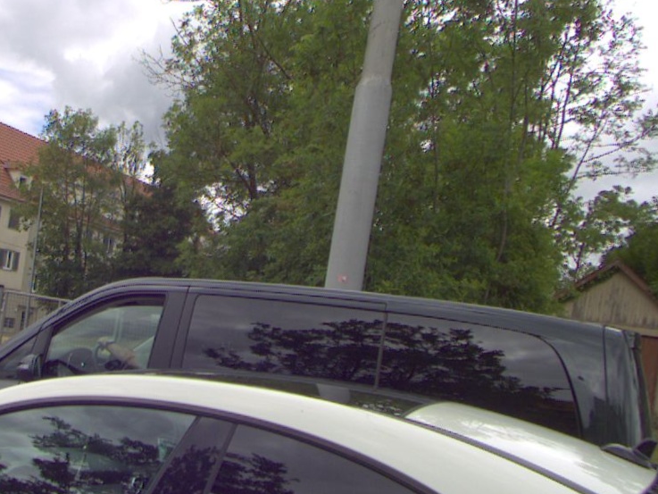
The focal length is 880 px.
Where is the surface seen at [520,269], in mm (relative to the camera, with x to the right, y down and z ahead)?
(2421, 318, 12474)

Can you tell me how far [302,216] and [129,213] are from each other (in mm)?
35572

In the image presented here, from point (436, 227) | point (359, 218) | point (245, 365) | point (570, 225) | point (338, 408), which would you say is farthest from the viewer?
point (570, 225)

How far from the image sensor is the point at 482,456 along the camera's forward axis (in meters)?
1.94

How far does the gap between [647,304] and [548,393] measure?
2032 cm

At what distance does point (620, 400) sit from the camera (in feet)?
13.9

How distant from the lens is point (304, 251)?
1200 centimetres

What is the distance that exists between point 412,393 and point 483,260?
35.1 feet

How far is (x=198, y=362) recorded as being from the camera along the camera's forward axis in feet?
7.59

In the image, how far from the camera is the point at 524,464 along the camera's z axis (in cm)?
193

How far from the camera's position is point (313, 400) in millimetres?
2041

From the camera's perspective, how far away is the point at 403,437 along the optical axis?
6.41ft

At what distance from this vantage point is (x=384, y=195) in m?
11.3

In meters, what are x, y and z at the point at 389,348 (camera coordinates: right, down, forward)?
(0.29, 0.51, 4.67)

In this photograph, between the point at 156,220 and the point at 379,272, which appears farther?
the point at 156,220

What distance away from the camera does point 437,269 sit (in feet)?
39.0

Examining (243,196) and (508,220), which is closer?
(508,220)

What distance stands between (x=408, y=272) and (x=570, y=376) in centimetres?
641

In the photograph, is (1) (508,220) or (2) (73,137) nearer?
(1) (508,220)

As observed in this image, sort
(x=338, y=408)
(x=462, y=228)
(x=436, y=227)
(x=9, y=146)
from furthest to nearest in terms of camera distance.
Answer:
(x=9, y=146) → (x=462, y=228) → (x=436, y=227) → (x=338, y=408)

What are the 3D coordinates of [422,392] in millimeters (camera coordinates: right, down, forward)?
(241, 378, 2460)

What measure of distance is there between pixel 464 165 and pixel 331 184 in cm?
290

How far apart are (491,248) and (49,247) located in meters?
34.3
